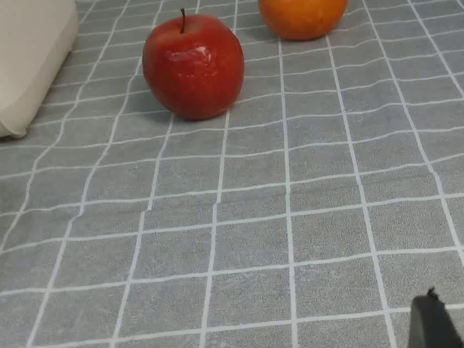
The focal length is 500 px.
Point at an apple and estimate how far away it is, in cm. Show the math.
Location: (192, 56)
Edges: (156, 27), (232, 103)
Apparent span = √((232 − 156)² + (103 − 27)²) = 107 px
Physical span ≈ 8.1 cm
Distance from the camera = focal length × physical span / apparent span = 500 × 8.1 / 107 = 37.9 cm
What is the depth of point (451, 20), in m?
0.50
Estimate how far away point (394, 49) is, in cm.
47.2
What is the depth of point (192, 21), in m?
0.40
